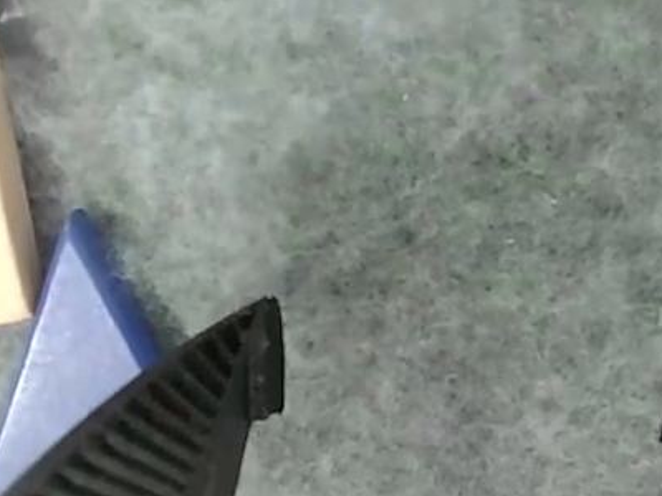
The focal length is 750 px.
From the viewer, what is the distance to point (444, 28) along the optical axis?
0.119 meters

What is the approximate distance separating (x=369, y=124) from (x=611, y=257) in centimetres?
4.8

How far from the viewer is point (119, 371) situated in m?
0.129

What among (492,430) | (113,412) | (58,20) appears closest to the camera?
(113,412)

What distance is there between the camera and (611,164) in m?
0.126

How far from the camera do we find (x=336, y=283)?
0.433 ft

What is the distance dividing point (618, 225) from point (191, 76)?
0.076m

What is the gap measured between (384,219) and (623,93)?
0.044 m

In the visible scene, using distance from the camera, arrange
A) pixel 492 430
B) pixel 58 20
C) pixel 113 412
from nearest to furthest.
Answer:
pixel 113 412
pixel 58 20
pixel 492 430

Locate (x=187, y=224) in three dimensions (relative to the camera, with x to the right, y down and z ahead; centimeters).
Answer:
(-2.5, -0.4, 12.8)

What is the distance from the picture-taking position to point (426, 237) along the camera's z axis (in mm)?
130

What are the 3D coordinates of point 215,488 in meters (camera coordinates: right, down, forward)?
(-0.015, 0.031, 0.099)

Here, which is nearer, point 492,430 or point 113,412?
point 113,412

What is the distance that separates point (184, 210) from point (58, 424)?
43 mm

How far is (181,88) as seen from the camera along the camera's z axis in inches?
4.77

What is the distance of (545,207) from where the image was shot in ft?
0.420

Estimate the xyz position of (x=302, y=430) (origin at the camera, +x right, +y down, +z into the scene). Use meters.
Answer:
(-0.005, 0.033, 0.141)

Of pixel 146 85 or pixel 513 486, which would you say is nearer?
pixel 146 85

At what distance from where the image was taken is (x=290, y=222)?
12.9 cm

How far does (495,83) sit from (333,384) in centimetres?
6.0

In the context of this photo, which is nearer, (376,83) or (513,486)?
(376,83)

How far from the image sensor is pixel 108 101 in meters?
0.122

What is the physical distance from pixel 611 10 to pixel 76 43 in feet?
0.280
